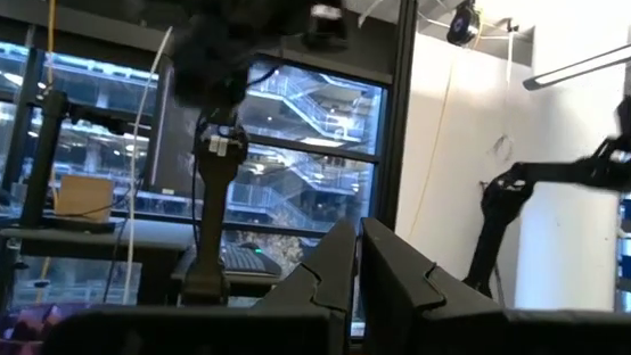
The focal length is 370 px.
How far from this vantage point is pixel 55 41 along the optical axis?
2.192 m

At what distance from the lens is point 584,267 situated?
7.454ft

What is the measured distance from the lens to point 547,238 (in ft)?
7.836

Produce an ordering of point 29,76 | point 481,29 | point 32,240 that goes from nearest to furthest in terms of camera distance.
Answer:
point 32,240, point 29,76, point 481,29

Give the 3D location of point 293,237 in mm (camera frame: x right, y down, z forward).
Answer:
(-160, 431, 2686)

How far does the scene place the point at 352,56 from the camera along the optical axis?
8.594ft

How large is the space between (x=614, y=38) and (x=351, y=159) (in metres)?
1.846

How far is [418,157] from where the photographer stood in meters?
2.688

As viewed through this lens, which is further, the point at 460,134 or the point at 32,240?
the point at 460,134

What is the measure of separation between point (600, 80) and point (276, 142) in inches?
85.52

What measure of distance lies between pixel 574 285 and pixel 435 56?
70.96 inches

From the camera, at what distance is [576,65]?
7.285ft

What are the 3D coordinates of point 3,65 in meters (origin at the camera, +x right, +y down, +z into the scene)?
(-1.780, -0.642, 2.112)

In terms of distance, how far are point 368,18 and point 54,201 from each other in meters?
2.328

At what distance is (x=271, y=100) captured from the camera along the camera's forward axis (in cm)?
260.0

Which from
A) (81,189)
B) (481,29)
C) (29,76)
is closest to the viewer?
(81,189)

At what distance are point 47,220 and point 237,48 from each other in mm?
850

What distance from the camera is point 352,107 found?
8.957ft

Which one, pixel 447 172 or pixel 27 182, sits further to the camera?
pixel 447 172

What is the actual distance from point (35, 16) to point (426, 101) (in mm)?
2518

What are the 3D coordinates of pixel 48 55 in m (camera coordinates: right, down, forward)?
(-1.556, -0.715, 2.146)

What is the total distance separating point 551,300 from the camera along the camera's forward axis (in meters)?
2.345

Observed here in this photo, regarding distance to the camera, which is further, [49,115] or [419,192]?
[419,192]
